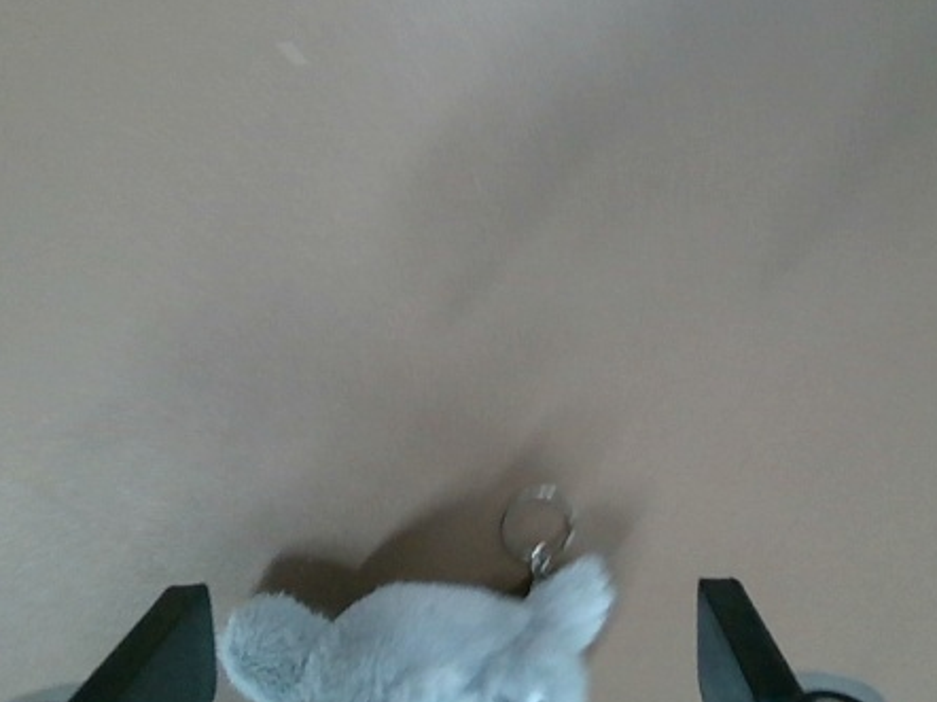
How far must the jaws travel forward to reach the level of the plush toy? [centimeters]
3.4

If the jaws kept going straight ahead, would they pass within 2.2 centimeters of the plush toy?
no

